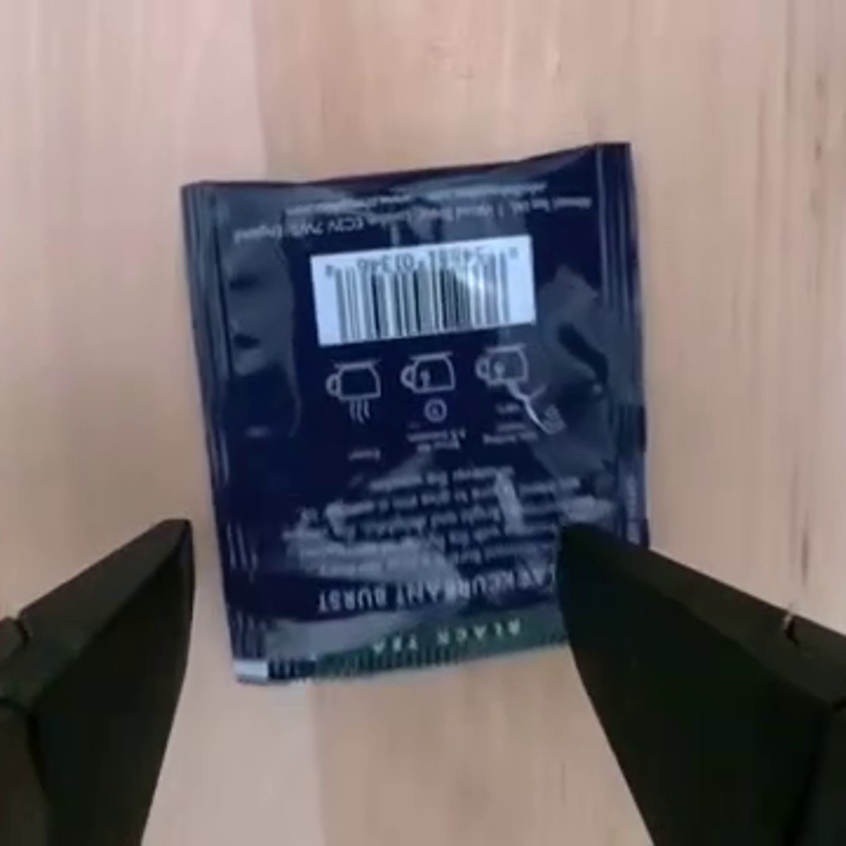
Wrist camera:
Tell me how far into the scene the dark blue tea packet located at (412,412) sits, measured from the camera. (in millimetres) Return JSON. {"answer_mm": 109}
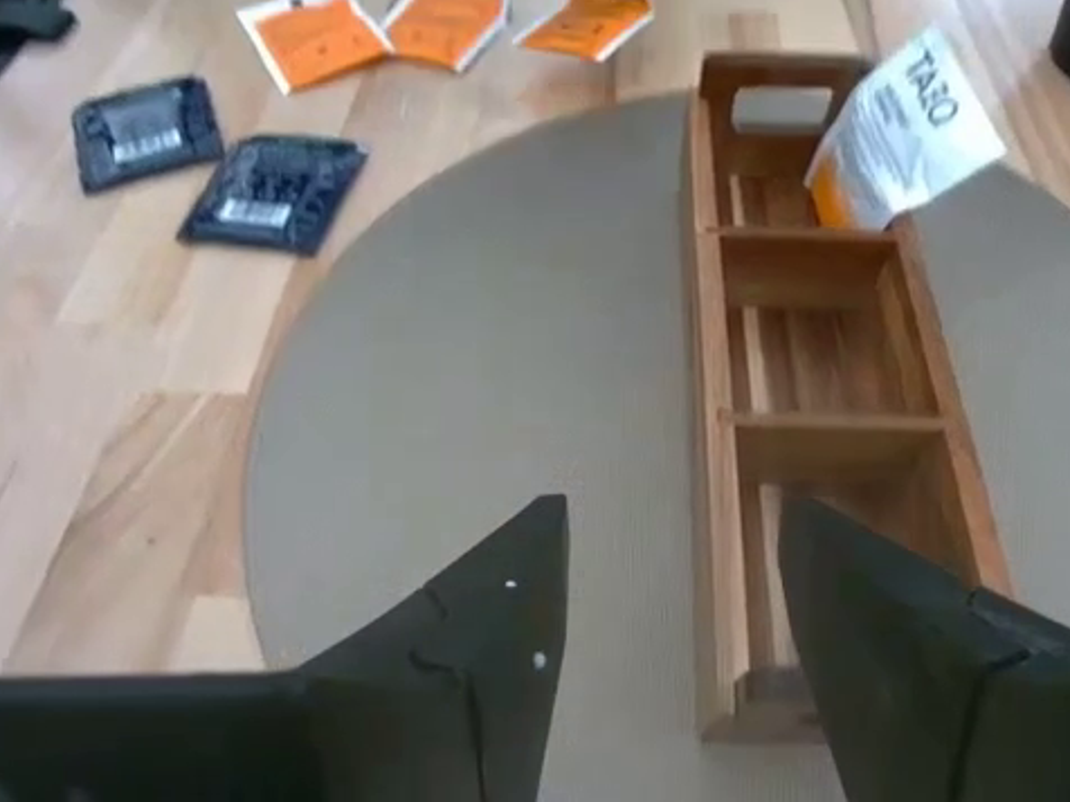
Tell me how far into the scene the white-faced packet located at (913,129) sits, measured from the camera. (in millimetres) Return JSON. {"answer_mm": 260}
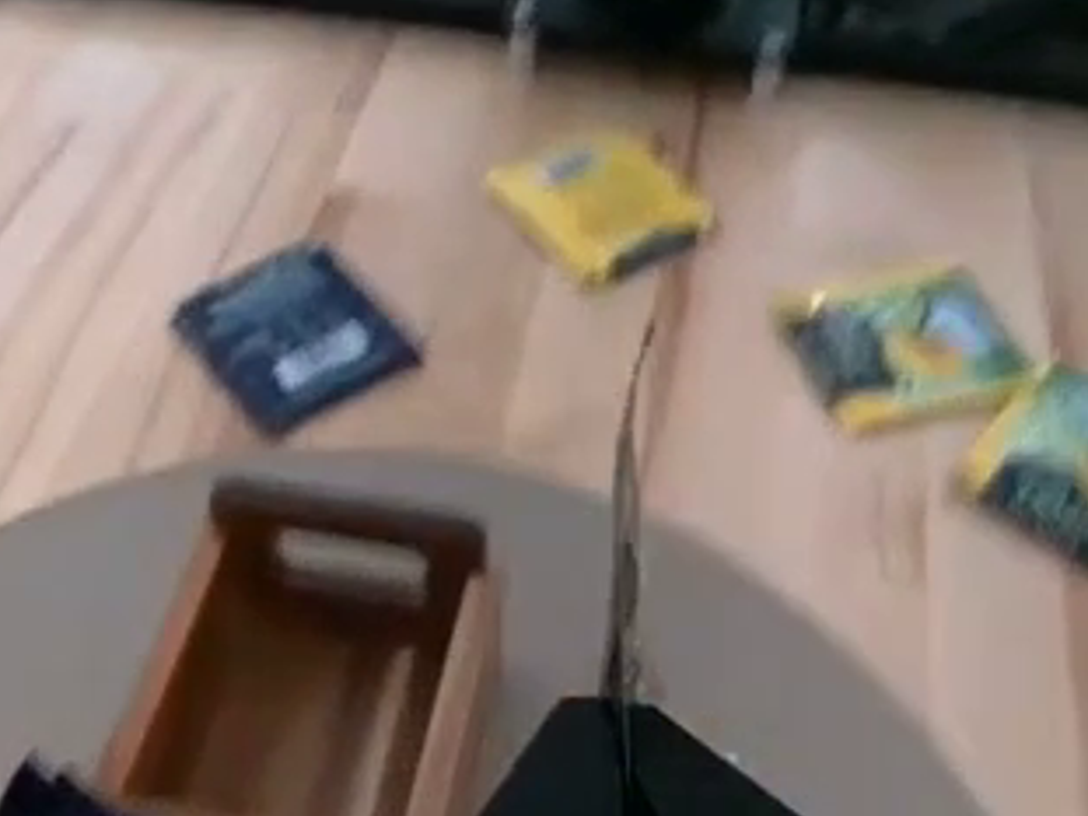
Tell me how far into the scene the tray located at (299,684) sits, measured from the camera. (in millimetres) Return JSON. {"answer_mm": 312}
